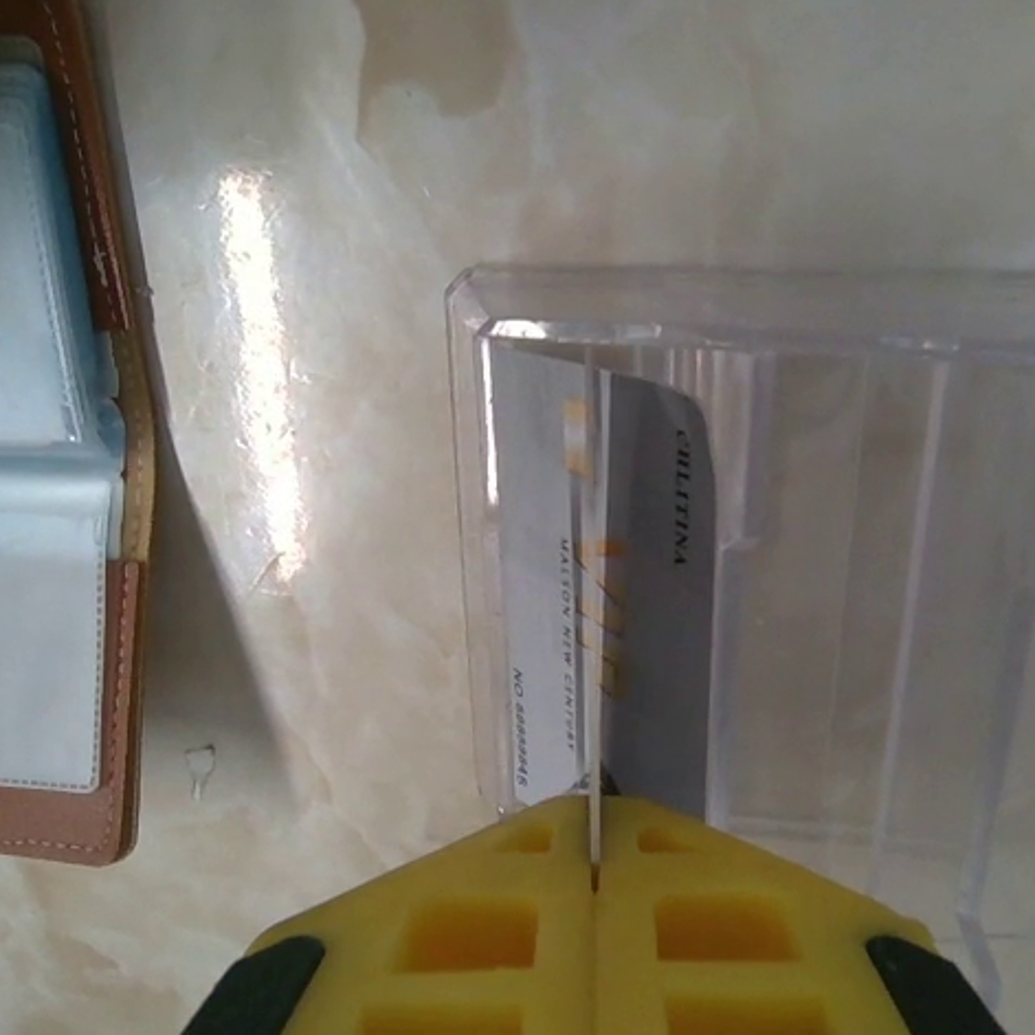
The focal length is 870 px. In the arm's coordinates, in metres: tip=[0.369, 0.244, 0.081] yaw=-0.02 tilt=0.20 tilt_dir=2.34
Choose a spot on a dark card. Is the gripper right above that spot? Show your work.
Dark card: pixel (664, 642)
Spot straight below the gripper: (622, 731)
Gap right in the picture ≈ 0.005 m
Gap up in the picture ≈ 0.012 m
Picture right, in the arm's axes = (cos(yaw), sin(yaw)) = (cos(-0.02), sin(-0.02)) = (1.000, -0.020)
Picture up, in the arm's axes = (-sin(yaw), cos(yaw)) = (0.020, 1.000)
Move = gap right · picture right + gap up · picture up = 0.005 · (1.000, -0.020) + 0.012 · (0.020, 1.000) = (0.005, 0.012) m
Goal = tip + move = (0.369, 0.244) + (0.005, 0.012) = (0.374, 0.256) m
Distance to move = √(0.005² + 0.012²) = 0.013 m
Lined up (within 0.02 m)? 0.013 < 0.02, so yes
